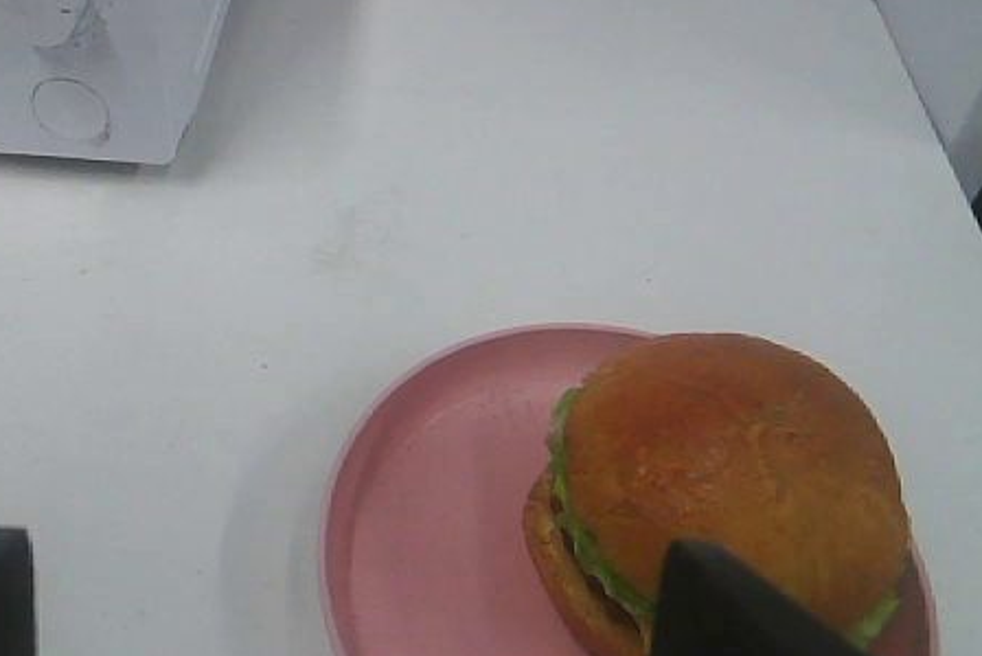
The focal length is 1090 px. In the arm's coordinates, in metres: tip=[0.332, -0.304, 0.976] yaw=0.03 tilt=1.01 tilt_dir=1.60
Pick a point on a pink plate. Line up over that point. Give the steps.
Pink plate: pixel (424, 606)
Going straight down, the gripper lands: below the image
Gap right in the image ≈ 0.030 m
Gap up in the image ≈ 0.102 m
Image right, in the arm's axes = (cos(yaw), sin(yaw)) = (cos(0.03), sin(0.03)) = (1.000, 0.030)
Image up, in the arm's axes = (-sin(yaw), cos(yaw)) = (-0.030, 1.000)
Move = gap right * image right + gap up * image up = 0.030 * (1.000, 0.030) + 0.102 * (-0.030, 1.000) = (0.027, 0.103) m
Target = tip + move = (0.332, -0.304) + (0.027, 0.103) = (0.359, -0.201) m
Length of the move = sqrt(0.027^2 + 0.103^2) = 0.106 m
Already lined up (within 0.02 m)? 0.106 >= 0.02, so no
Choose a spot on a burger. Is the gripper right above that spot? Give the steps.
Burger: pixel (731, 501)
Going straight down, the gripper lands: below the image
Gap right in the image ≈ 0.106 m
Gap up in the image ≈ 0.093 m
Image right, in the arm's axes = (cos(yaw), sin(yaw)) = (cos(0.03), sin(0.03)) = (1.000, 0.030)
Image up, in the arm's axes = (-sin(yaw), cos(yaw)) = (-0.030, 1.000)
Move = gap right * image right + gap up * image up = 0.106 * (1.000, 0.030) + 0.093 * (-0.030, 1.000) = (0.103, 0.096) m
Target = tip + move = (0.332, -0.304) + (0.103, 0.096) = (0.435, -0.208) m
Length of the move = sqrt(0.103^2 + 0.096^2) = 0.141 m
Lined up (within 0.02 m)? 0.141 >= 0.02, so no
